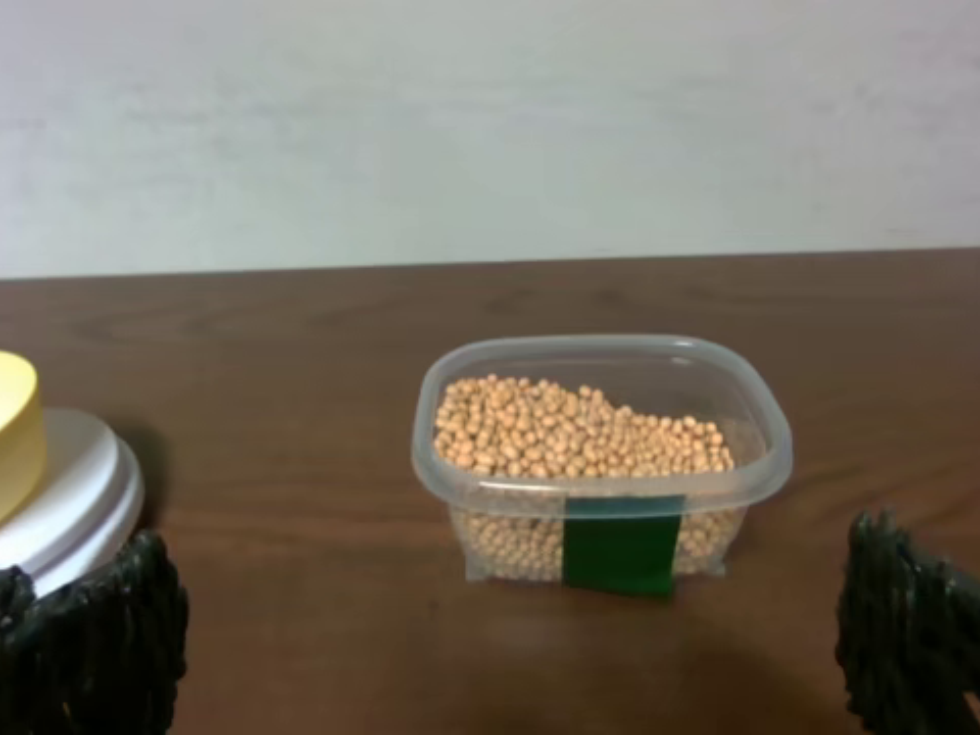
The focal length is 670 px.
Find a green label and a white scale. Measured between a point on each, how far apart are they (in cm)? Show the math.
Green label: at (619, 550), depth ≈ 26.8 cm
White scale: at (66, 531), depth ≈ 28.5 cm
Gap across the image ≈ 23.7 cm
Depth gap = 28.5 - 26.8 = 1.7 cm
Straight-line distance = √(gap across the image² + depth gap²) = √(23.7² + 1.7²) = 23.8 cm
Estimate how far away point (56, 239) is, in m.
0.591
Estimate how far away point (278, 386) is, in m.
0.451
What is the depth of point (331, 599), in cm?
29.8
